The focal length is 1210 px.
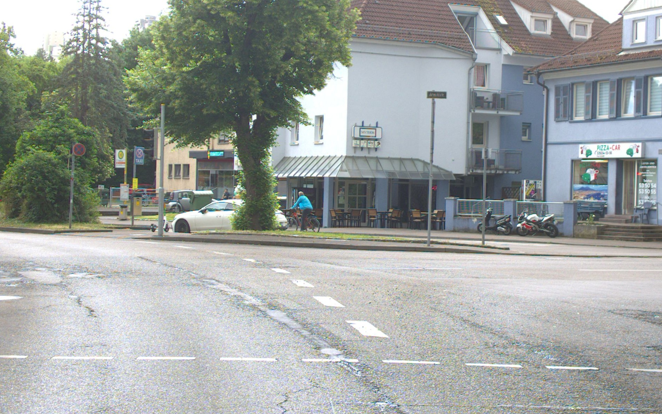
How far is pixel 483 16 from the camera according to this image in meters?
62.5

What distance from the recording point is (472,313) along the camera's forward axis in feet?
50.2

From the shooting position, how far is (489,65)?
60355 millimetres

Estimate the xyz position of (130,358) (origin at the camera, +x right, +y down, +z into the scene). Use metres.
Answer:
(-1.73, 1.30, 10.44)

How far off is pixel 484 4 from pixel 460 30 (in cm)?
354

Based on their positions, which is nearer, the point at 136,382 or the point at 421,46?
the point at 136,382

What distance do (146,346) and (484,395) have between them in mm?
3556

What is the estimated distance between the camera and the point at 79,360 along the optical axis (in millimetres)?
10294

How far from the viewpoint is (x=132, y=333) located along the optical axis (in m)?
12.3

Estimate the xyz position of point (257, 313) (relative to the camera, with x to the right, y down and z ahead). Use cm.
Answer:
(-87, 126, 1443)

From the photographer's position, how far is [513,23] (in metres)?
61.6

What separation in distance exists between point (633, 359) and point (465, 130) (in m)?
47.2

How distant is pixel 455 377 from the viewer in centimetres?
984

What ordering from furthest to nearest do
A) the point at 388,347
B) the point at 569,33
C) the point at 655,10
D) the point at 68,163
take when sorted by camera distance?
the point at 569,33, the point at 655,10, the point at 68,163, the point at 388,347

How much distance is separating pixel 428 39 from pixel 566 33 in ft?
30.4

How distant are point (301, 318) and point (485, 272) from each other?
10687 mm

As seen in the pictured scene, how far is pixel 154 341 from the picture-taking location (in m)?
11.6

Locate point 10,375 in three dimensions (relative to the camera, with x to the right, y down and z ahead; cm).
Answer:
(-250, 130, 945)

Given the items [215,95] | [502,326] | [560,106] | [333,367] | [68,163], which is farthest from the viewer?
[560,106]

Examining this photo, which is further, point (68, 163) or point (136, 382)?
point (68, 163)

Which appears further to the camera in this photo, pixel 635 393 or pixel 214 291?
pixel 214 291

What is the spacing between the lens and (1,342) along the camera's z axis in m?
11.4

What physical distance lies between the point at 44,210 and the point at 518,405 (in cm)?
3702
